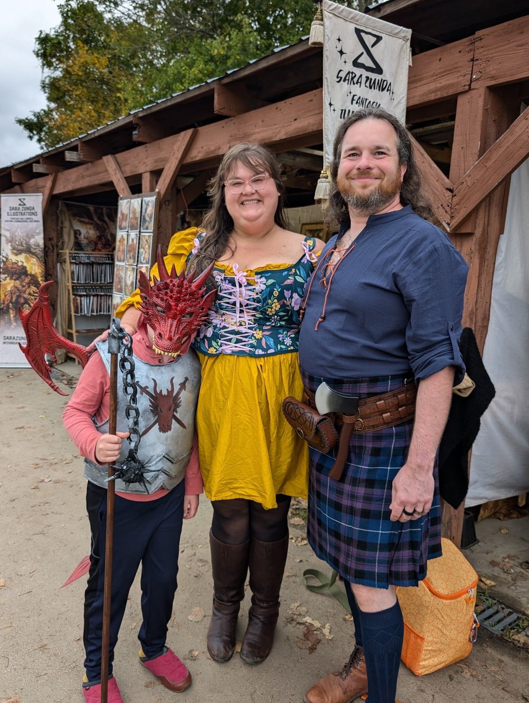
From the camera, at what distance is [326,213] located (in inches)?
81.9

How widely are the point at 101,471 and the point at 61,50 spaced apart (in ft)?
67.7

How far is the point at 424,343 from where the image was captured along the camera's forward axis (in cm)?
144

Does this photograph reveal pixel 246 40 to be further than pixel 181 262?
Yes

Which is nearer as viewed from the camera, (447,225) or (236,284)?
(236,284)

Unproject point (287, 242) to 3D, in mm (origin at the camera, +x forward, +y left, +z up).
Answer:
(1991, -95, 450)

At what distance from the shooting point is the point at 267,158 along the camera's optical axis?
74.7 inches

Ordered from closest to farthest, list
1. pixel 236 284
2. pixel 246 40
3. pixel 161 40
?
pixel 236 284, pixel 246 40, pixel 161 40

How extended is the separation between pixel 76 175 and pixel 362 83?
5336 mm

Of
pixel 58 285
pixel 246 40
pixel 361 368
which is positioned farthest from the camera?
pixel 246 40

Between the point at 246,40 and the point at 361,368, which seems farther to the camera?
the point at 246,40

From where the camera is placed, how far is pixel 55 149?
664 centimetres

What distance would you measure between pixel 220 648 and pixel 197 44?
16.2 meters

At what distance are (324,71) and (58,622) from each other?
129 inches

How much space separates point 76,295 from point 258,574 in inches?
282

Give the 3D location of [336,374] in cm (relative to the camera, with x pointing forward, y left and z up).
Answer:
(163, -24, -8)

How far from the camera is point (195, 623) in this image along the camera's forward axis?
2457 mm

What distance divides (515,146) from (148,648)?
2.82 meters

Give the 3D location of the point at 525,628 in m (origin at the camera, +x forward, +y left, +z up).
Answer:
(2.47, -1.34, -1.42)

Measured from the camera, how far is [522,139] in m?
2.29

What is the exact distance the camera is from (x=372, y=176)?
1593 millimetres

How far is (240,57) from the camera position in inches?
503

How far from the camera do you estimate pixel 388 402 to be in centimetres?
159
